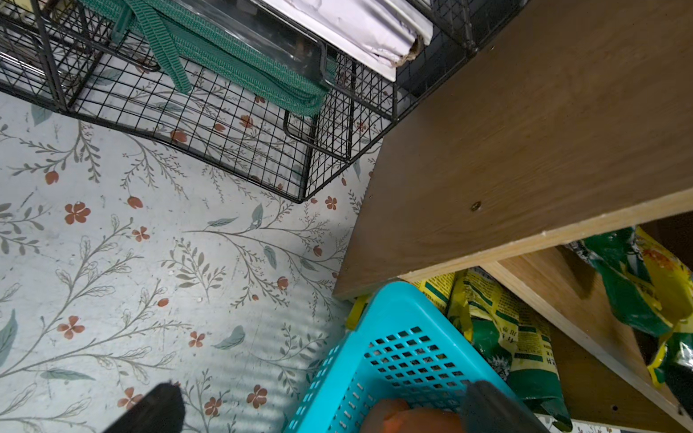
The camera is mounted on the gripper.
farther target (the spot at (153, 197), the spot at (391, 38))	The spot at (153, 197).
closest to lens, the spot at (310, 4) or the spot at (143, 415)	The spot at (143, 415).
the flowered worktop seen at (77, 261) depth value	20 cm.
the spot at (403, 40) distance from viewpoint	21 cm.
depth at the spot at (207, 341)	23 cm.
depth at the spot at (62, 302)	19 cm.
